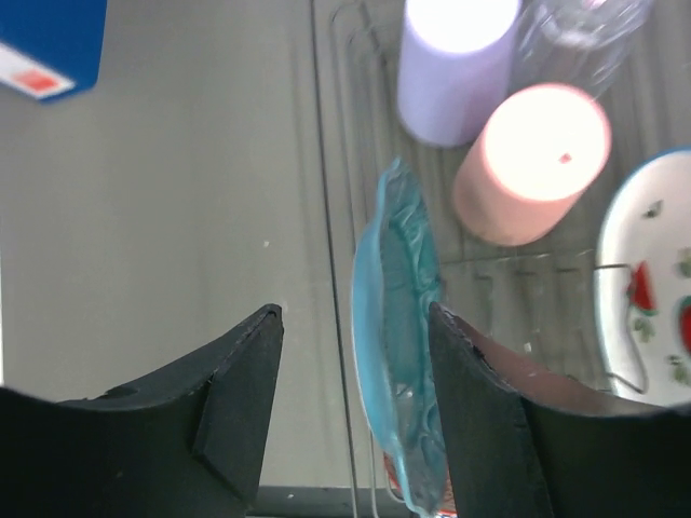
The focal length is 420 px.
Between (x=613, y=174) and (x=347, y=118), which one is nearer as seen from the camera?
(x=613, y=174)

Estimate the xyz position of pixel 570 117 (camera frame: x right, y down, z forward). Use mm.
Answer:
(109, -71, 208)

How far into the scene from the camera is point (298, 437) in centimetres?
38.8

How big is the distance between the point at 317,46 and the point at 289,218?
0.166 metres

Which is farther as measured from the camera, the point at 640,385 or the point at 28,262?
the point at 28,262

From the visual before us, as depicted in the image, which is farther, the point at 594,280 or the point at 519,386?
the point at 594,280

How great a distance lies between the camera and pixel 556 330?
34.7 centimetres

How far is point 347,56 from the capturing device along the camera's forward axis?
394 millimetres

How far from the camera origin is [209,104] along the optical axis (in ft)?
1.379

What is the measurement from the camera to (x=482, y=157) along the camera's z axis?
0.721 feet

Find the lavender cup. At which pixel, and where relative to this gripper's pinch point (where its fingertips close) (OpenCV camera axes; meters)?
(447,65), offset (0.052, -0.126, 0.081)

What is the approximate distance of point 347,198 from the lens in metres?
0.388

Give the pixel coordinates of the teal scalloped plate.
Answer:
(398, 324)

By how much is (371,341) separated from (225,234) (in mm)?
266

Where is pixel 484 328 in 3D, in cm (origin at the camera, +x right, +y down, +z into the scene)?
(11.4, 5.9, 35.9)

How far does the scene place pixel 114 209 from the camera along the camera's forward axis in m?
0.439

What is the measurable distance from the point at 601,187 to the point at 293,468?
0.366 m

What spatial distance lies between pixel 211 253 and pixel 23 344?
247 mm

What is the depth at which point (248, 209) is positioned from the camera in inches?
16.01
